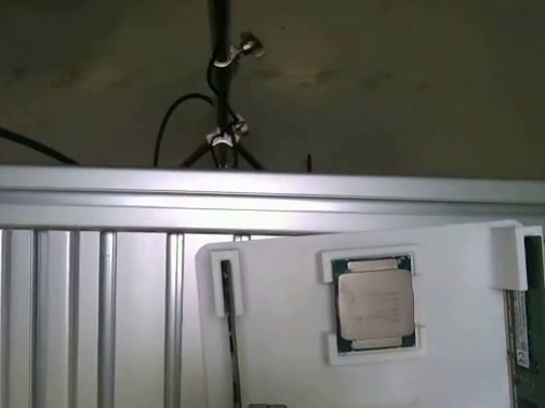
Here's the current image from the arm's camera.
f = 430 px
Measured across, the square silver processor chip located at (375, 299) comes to 42 mm.
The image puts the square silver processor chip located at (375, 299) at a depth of 236 mm.
